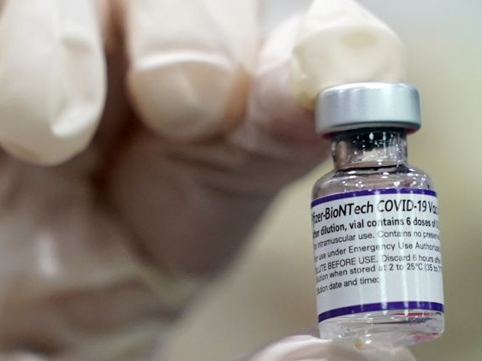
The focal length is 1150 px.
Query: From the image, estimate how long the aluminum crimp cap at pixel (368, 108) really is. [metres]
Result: 0.014
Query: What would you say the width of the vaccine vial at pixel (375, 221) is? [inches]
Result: 0.6
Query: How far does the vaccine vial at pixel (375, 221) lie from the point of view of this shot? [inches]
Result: 5.8
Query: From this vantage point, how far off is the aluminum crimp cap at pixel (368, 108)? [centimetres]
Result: 15.4
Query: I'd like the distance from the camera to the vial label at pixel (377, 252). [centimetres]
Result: 14.8
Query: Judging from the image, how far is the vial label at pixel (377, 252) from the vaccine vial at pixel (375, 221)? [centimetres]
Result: 0.4
